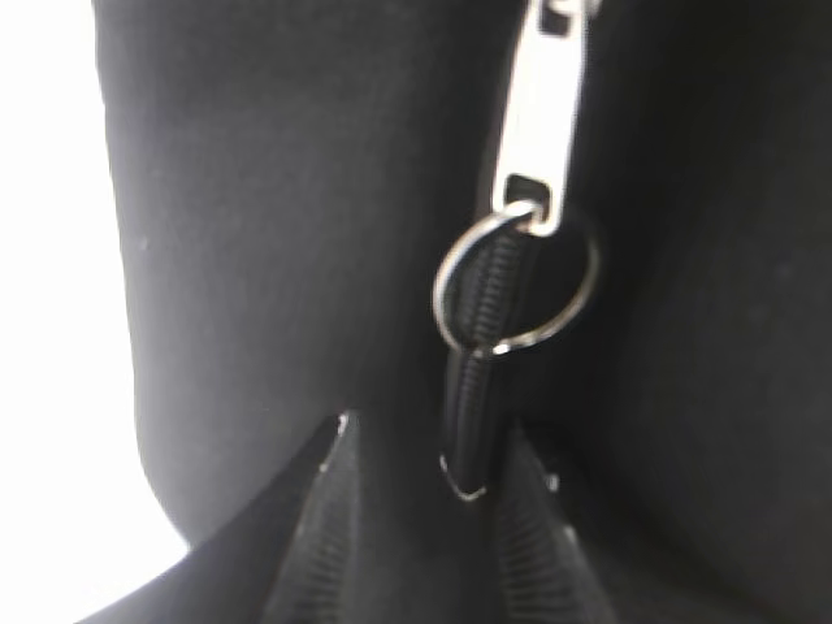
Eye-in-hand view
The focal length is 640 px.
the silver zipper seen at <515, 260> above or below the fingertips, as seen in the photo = above
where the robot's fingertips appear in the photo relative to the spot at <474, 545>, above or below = above
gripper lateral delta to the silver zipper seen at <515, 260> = right by 1.3 cm
